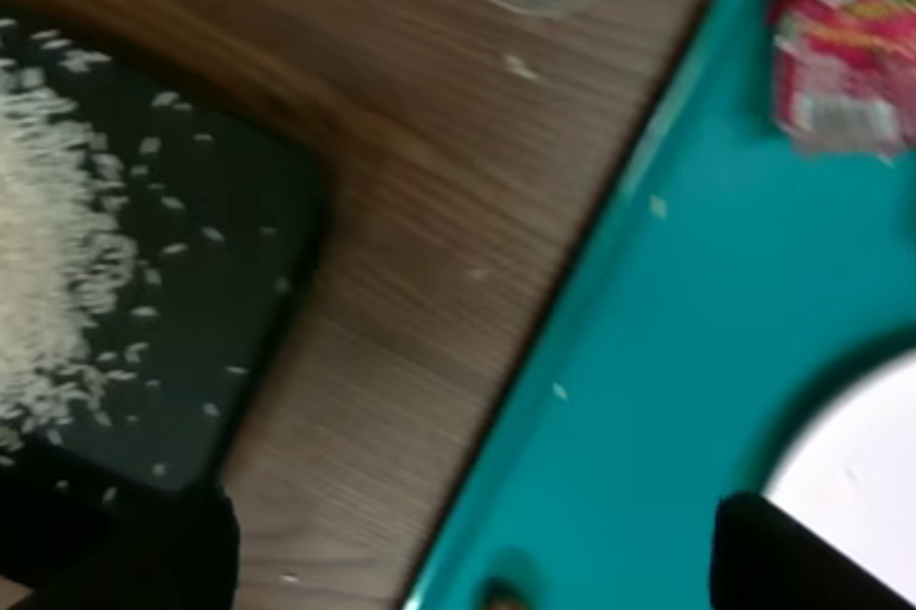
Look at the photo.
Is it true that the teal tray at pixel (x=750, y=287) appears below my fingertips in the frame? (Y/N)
N.
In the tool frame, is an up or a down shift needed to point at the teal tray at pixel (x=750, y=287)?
Go down.
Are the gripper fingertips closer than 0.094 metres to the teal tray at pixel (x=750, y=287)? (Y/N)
N
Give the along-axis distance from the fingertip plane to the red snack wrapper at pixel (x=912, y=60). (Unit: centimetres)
18.8 centimetres forward.
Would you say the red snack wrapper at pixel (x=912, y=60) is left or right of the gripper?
I'd say right.
